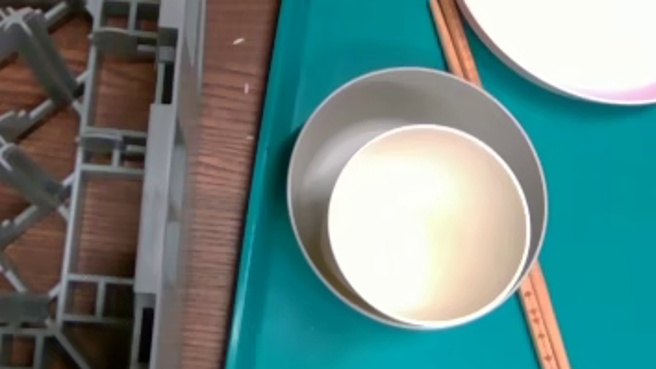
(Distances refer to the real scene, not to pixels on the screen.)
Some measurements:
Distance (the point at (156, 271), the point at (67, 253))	102 mm
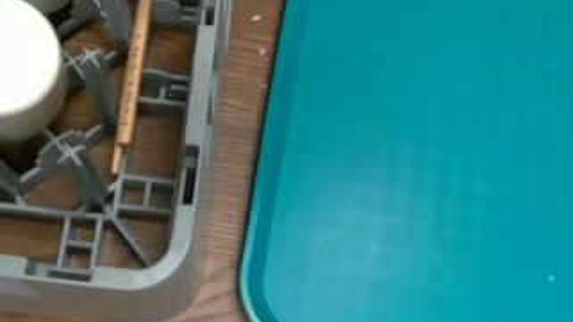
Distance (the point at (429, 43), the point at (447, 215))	129 mm
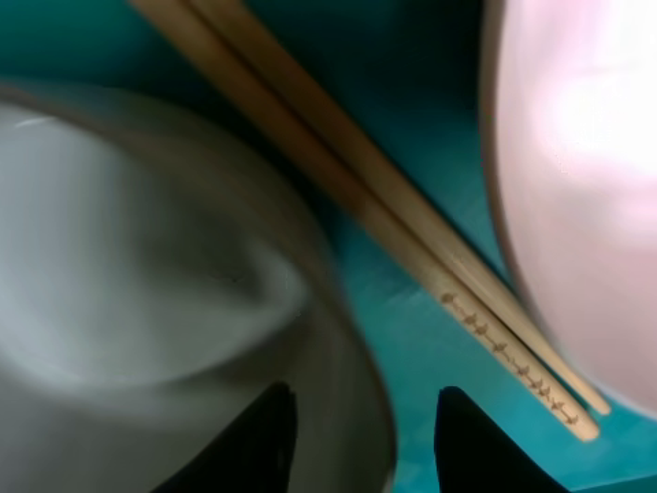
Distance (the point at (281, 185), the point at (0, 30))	61 mm
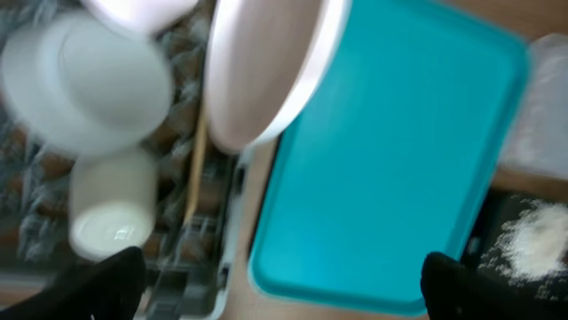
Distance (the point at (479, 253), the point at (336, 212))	214 mm
